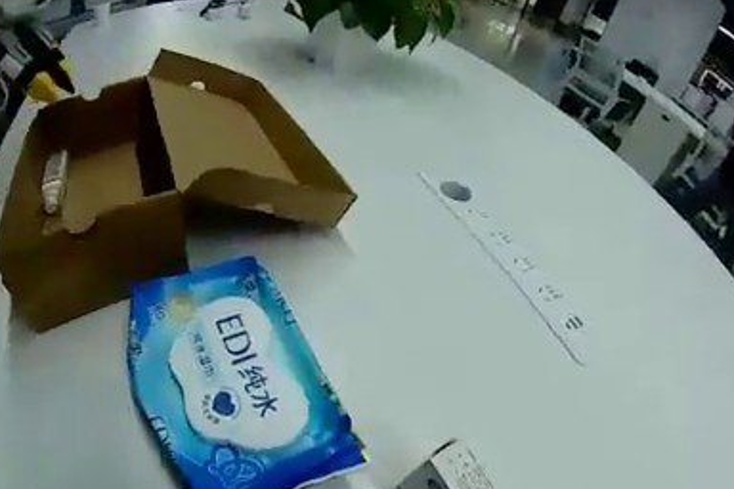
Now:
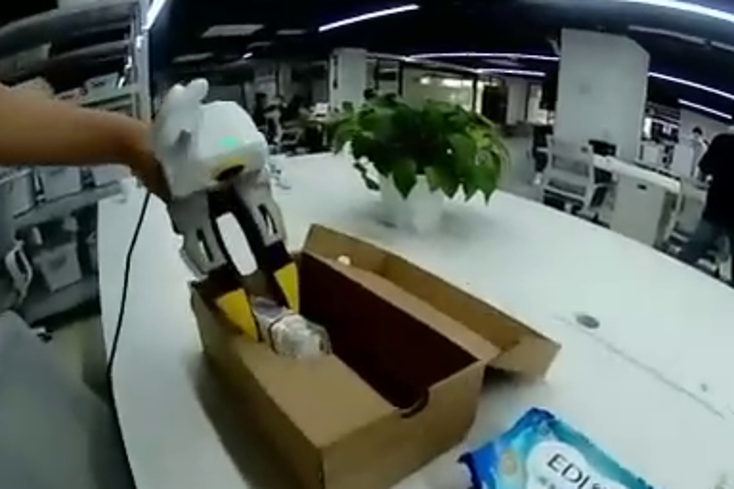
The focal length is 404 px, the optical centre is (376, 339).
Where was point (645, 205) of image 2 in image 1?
[662, 136]
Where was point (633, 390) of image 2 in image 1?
[455, 283]
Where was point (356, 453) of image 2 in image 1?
[38, 266]
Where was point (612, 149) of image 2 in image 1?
[653, 77]
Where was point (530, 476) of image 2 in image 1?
[188, 329]
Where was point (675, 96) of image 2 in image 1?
out of view
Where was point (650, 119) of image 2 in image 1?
[708, 70]
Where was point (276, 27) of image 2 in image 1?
out of view
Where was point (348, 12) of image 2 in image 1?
out of view
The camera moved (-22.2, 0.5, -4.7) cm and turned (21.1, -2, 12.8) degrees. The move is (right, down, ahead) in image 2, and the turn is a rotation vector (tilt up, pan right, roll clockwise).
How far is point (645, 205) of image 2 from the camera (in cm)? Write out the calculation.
In image 1: (662, 136)
Lens distortion: too large to triangulate
Depth ≈ 242.2 cm
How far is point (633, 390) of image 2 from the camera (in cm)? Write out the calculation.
In image 1: (455, 283)
Lens distortion: too large to triangulate
Depth ≈ 41.4 cm
